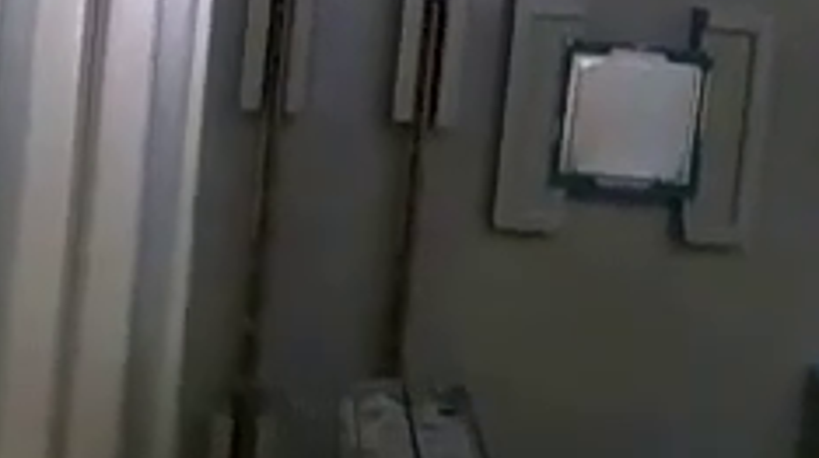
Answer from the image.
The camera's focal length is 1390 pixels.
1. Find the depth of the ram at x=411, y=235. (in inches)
13.5
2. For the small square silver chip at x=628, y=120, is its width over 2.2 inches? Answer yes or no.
No.
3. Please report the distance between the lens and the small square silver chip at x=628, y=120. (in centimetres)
33.6
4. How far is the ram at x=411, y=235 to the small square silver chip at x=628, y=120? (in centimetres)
6.0
